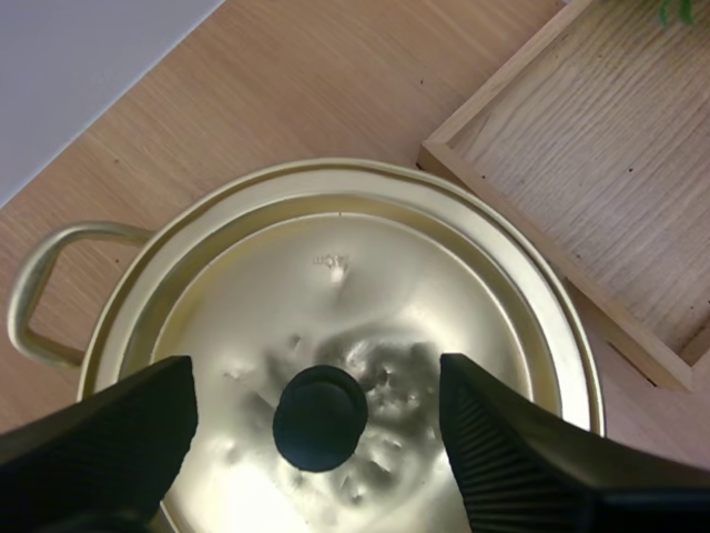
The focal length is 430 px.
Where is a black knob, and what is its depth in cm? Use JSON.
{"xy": [322, 411], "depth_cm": 11.4}
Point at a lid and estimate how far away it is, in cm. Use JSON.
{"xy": [366, 269], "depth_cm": 14.9}
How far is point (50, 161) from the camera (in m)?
0.234
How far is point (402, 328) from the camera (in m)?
0.143
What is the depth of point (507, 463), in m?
0.073
